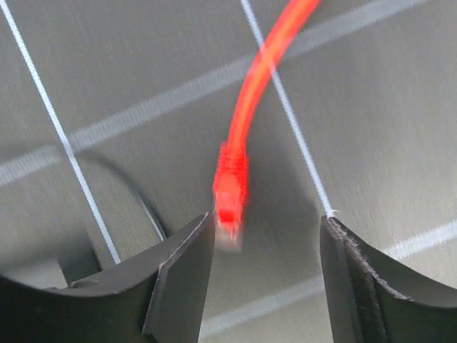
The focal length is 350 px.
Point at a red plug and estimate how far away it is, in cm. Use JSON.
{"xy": [230, 182], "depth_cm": 15.5}
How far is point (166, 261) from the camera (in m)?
0.09
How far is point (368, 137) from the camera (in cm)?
15.8
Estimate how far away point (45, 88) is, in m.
0.16
